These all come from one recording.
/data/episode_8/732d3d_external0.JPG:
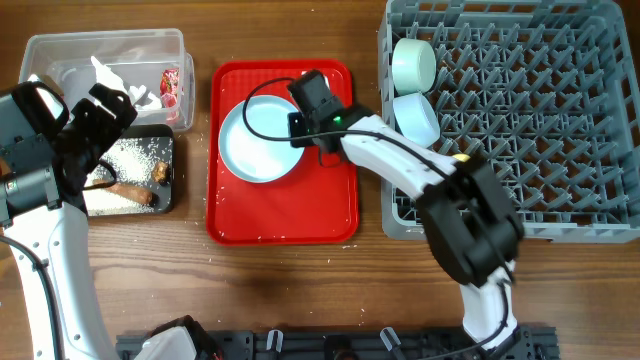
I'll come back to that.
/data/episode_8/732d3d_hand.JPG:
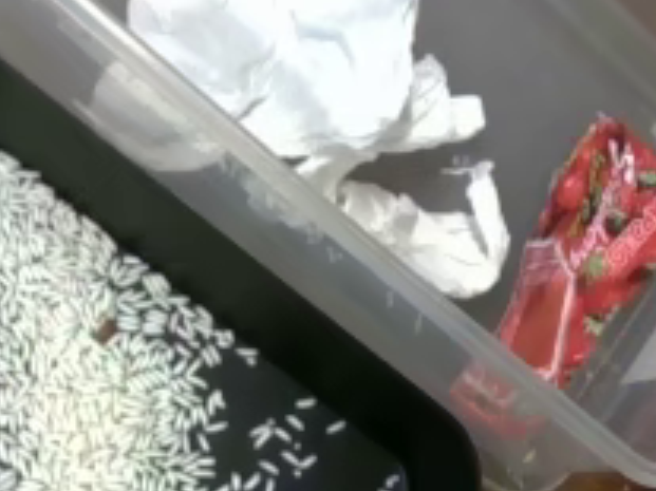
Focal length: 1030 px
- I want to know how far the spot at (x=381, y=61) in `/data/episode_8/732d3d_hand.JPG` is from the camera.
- About 13.2in.
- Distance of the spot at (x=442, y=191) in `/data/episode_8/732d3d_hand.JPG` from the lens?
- About 14.2in.
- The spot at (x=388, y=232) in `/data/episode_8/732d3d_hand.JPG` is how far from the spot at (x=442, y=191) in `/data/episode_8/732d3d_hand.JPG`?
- About 1.1in.
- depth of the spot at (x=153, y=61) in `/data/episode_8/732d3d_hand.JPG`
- About 10.1in.
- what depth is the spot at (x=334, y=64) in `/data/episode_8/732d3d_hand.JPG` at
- About 13.5in.
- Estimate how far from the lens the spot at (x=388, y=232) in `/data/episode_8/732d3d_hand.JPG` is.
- About 13.6in.
